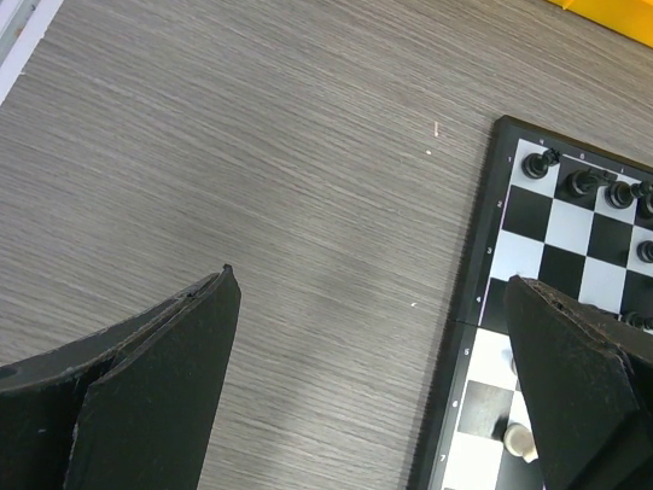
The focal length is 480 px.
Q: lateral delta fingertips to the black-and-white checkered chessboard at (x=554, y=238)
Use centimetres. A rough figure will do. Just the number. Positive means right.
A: 12
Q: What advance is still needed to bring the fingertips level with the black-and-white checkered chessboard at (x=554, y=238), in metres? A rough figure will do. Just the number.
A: 0.11
